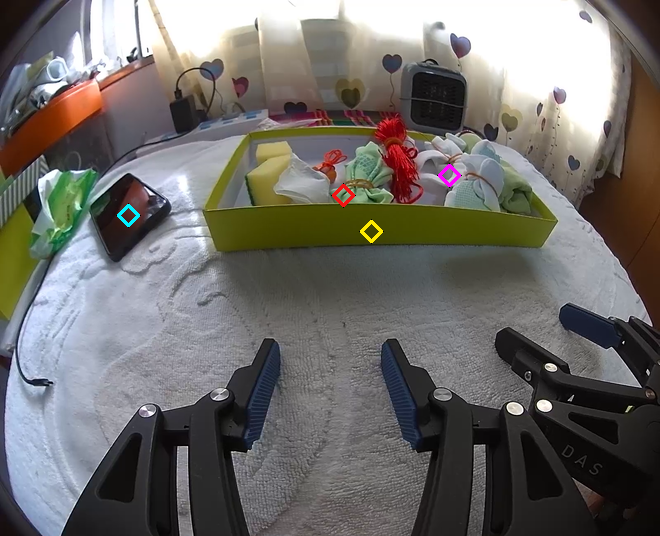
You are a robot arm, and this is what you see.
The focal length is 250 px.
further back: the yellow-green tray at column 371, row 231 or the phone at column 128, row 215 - The phone.
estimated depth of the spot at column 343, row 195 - 173 mm.
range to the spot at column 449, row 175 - 196 mm.
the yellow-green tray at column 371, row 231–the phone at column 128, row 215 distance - 224 mm.
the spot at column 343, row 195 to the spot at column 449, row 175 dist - 106 mm.
